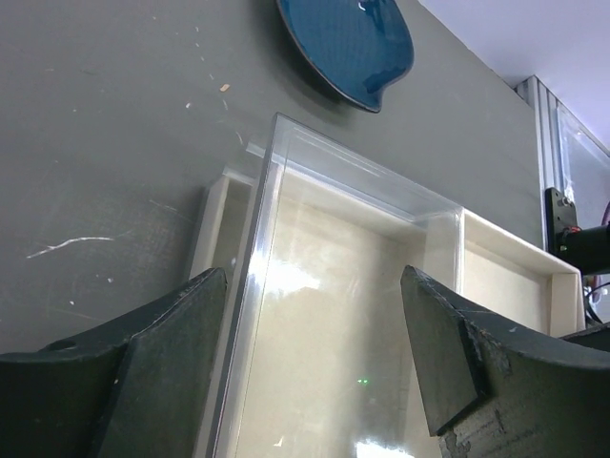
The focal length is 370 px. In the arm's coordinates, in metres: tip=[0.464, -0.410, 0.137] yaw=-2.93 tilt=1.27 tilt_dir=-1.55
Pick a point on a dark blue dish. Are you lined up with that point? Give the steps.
Dark blue dish: pixel (356, 43)
Going straight down, the gripper lands at: (223, 309)
Gap right in the picture ≈ 0.107 m
Gap up in the picture ≈ 0.265 m
Picture right, in the arm's axes = (cos(yaw), sin(yaw)) = (cos(-2.93), sin(-2.93)) = (-0.978, -0.210)
Picture up, in the arm's axes = (-sin(yaw), cos(yaw)) = (0.210, -0.978)
Move = gap right · picture right + gap up · picture up = 0.107 · (-0.978, -0.210) + 0.265 · (0.210, -0.978) = (-0.049, -0.282) m
Goal = tip + move = (0.464, -0.410) + (-0.049, -0.282) = (0.415, -0.692) m
Length of the move = √((-0.049)² + (-0.282)²) = 0.286 m
Lined up (within 0.02 m)? 0.286 ≥ 0.02, so no
